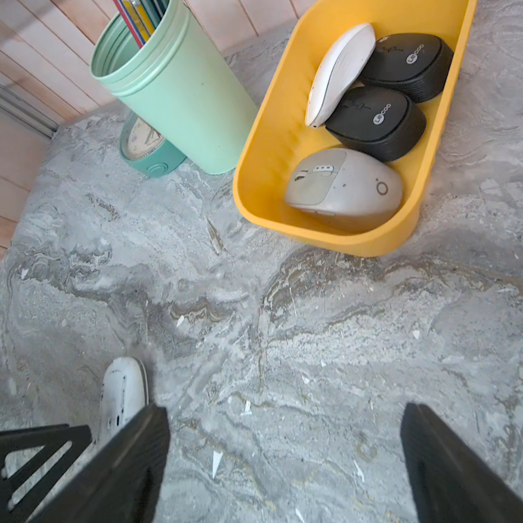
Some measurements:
> If the hand keeps moving straight where it points, how far until the fingertips are level with the pale grey mouse at pixel (344, 187)?
A: 8 inches
B: 12 inches
C: 20 inches
A
> side-to-side offset of the pale grey mouse at pixel (344, 187) from fingertips
A: 2 inches left
B: 2 inches right
B
> Given the gripper's current pointing direction, how far ahead of the fingertips is the slim white mouse at pixel (337, 74)?
A: 11 inches
B: 6 inches
C: 21 inches
A
> Please state the horizontal and vertical adjustment that aligns the gripper's axis with the slim white mouse at pixel (337, 74).
A: 2 inches left and 3 inches down
B: 2 inches right and 3 inches up
C: 2 inches left and 3 inches up
D: 2 inches right and 3 inches down
B
> What is the projected distance from the fingertips to the shallow yellow plastic storage box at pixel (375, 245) along the approach direction?
A: 3 inches
B: 6 inches
B
